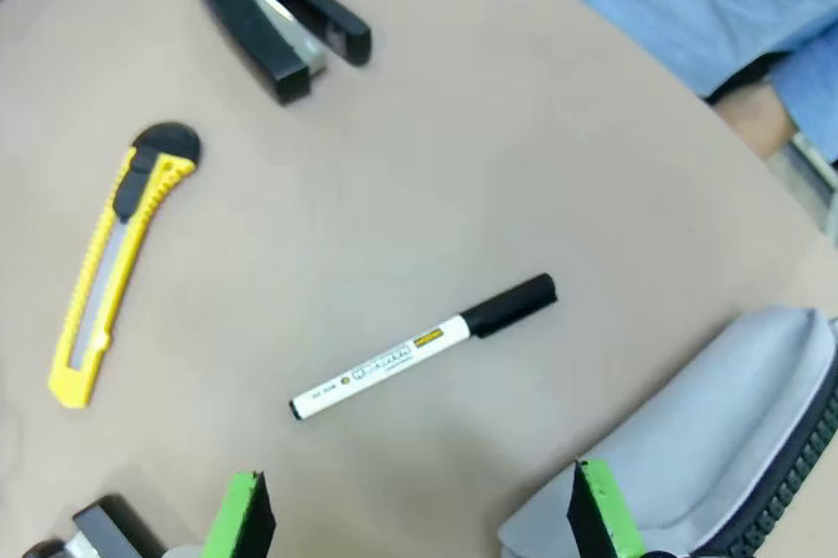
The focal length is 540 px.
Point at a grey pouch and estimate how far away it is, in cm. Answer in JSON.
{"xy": [711, 458], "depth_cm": 20.6}
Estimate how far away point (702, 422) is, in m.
0.218
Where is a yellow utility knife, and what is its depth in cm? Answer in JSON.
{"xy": [162, 154], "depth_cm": 23.5}
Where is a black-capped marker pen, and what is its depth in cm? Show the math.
Location: (527, 298)
Edge pixels: (295, 413), (552, 285)
Size in the image = sqrt((552 - 295)^2 + (413 - 285)^2) = 287 px
True size ≈ 13.7 cm
Depth = focal length * true size / size in the image = 540 * 13.7 / 287 = 25.8 cm
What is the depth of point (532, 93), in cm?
27.6
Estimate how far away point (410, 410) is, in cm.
25.1
